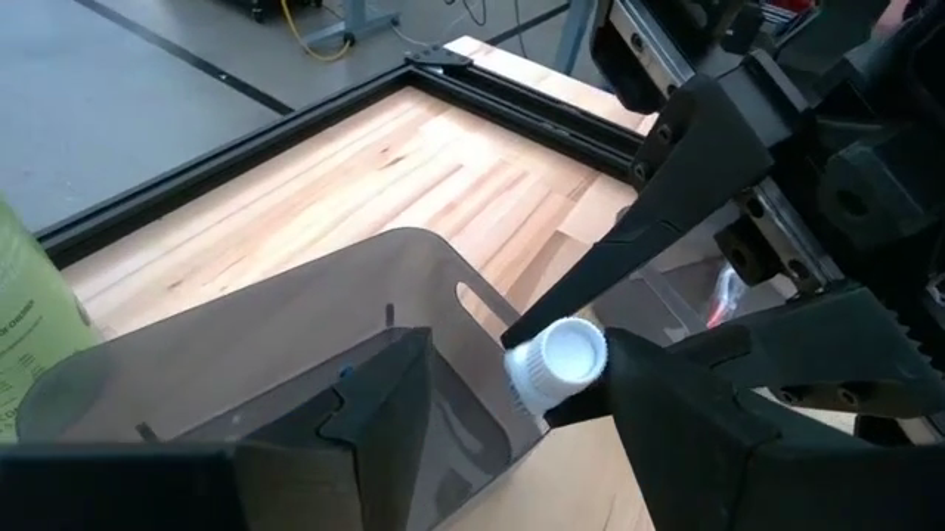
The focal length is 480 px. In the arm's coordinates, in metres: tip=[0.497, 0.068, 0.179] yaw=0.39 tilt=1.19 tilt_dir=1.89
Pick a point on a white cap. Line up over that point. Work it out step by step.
White cap: pixel (558, 357)
Where the gripper would land: (520, 353)
Error right in the picture ≈ 0.008 m
Error up in the picture ≈ -0.002 m
Picture right, in the arm's axes = (cos(yaw), sin(yaw)) = (cos(0.39), sin(0.39)) = (0.925, 0.380)
Picture up, in the arm's axes = (-sin(yaw), cos(yaw)) = (-0.380, 0.925)
Move = error right × picture right + error up × picture up = 0.008 × (0.925, 0.380) + (-0.002) × (-0.380, 0.925) = (0.008, 0.001) m
New position = tip + move = (0.497, 0.068) + (0.008, 0.001) = (0.505, 0.069) m
Distance to move = √(0.008² + 0.001²) = 0.008 m
Lined up to begin with (within 0.02 m)? 0.008 < 0.02, so yes
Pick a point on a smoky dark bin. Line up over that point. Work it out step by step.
Smoky dark bin: pixel (281, 354)
Where the gripper would land: (520, 353)
Error right in the picture ≈ -0.096 m
Error up in the picture ≈ 0.098 m
Picture right, in the arm's axes = (cos(yaw), sin(yaw)) = (cos(0.39), sin(0.39)) = (0.925, 0.380)
Picture up, in the arm's axes = (-sin(yaw), cos(yaw)) = (-0.380, 0.925)
Move = error right × picture right + error up × picture up = -0.096 × (0.925, 0.380) + 0.098 × (-0.380, 0.925) = (-0.126, 0.054) m
New position = tip + move = (0.497, 0.068) + (-0.126, 0.054) = (0.371, 0.122) m
Distance to move = √((-0.126)² + 0.054²) = 0.137 m
Lined up to begin with (within 0.02 m)? 0.137 ≥ 0.02, so no
